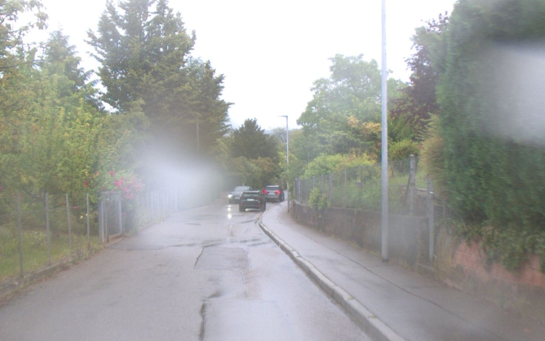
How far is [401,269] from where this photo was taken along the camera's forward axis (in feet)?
42.2

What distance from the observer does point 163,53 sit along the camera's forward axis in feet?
204

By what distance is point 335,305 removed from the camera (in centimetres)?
999

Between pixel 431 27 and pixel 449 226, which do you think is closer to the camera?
pixel 431 27

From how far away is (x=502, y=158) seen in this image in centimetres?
841

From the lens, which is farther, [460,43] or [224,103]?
[224,103]

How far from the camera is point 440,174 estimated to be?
1084 centimetres

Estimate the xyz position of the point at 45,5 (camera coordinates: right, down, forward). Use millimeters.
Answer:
(-3159, -2183, 10234)

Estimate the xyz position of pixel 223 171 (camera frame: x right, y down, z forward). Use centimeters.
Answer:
(-423, 8, 6334)

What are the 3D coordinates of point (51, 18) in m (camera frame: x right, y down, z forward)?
(-2.77, -1.81, 9.22)

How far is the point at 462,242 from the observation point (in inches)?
411

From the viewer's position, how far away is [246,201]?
51921 millimetres

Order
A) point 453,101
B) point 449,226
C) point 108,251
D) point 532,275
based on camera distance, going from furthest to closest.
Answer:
point 108,251, point 449,226, point 453,101, point 532,275

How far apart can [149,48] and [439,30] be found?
5133cm

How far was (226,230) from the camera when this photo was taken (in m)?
28.0

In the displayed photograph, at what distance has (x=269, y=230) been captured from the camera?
90.9ft

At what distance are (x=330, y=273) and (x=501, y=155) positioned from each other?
5027 millimetres

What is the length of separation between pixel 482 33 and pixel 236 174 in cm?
6928

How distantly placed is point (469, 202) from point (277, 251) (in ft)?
30.1

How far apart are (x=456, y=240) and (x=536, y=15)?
14.9 feet

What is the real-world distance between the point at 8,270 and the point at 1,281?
1.01 meters

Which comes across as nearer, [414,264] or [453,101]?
[453,101]

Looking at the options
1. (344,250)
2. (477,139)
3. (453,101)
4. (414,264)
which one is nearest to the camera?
(477,139)
